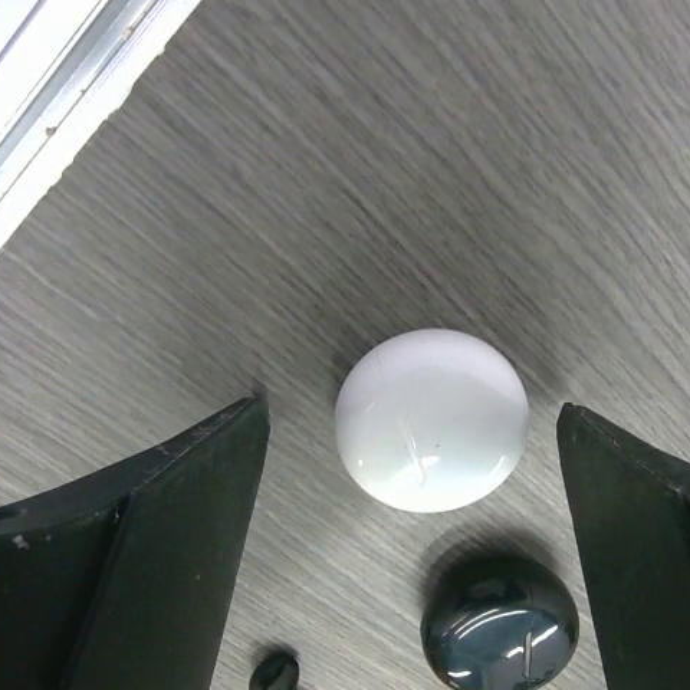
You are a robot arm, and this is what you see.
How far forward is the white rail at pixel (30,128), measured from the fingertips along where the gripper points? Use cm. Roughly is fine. 3 centimetres
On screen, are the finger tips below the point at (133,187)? yep
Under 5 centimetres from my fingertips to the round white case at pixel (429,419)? yep
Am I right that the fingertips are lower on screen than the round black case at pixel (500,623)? nope
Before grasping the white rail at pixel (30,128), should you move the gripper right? nope
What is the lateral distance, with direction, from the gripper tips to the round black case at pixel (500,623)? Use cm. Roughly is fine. 3 centimetres right
